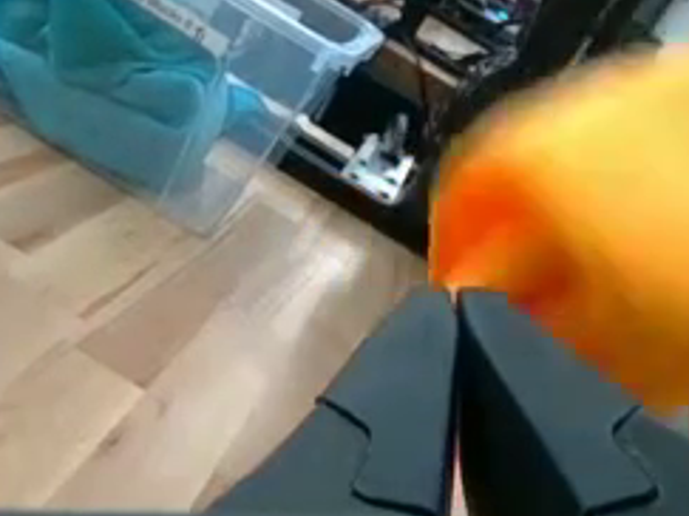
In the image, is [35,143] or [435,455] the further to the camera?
[35,143]

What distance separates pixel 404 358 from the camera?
84mm

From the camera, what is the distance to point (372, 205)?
77.9 cm

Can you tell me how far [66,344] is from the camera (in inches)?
16.58

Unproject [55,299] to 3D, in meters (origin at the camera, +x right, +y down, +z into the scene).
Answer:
(-0.137, 0.019, 0.446)

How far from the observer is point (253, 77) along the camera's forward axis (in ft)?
1.80

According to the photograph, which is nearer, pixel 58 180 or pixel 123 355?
pixel 123 355

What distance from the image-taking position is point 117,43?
1.819 ft

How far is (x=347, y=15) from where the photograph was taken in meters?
0.69

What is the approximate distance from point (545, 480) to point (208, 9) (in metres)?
0.50

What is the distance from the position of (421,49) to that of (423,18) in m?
0.20

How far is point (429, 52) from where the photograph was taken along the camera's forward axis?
1904 mm

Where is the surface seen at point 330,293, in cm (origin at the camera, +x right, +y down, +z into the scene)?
(-0.9, 2.2, 62.0)

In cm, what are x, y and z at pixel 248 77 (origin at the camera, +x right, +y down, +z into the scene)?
(-5.8, -10.9, 54.8)

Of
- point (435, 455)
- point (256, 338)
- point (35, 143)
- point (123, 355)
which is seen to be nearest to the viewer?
point (435, 455)

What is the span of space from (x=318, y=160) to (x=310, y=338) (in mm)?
283

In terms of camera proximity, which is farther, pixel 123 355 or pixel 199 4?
pixel 199 4

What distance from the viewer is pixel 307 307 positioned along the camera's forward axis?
580 millimetres

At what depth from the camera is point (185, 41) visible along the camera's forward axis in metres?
0.54

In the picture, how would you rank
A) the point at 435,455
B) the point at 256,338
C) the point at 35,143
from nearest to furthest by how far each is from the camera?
the point at 435,455 < the point at 256,338 < the point at 35,143

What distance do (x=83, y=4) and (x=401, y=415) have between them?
0.53 metres

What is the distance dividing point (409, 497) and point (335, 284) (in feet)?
1.88

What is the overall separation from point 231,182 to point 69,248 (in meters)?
0.12
